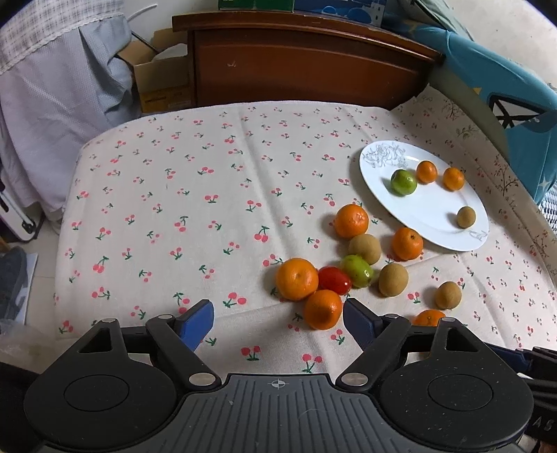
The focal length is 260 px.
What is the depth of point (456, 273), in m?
0.228
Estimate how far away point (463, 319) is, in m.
0.197
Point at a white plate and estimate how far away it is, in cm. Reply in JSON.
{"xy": [435, 216], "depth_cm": 27.5}
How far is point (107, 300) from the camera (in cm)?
17.7
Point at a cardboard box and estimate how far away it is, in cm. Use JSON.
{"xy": [164, 84], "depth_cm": 45.0}
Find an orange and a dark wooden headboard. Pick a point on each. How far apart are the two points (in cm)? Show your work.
Orange: at (322, 309), depth: about 17.4 cm
Dark wooden headboard: at (306, 66), depth: about 36.9 cm
Offset across the image: about 34.3 cm
Depth offset = 36.9 - 17.4 = 19.5 cm
Distance = sqrt(offset across the image^2 + depth offset^2) = sqrt(34.3^2 + 19.5^2) = 39.5 cm
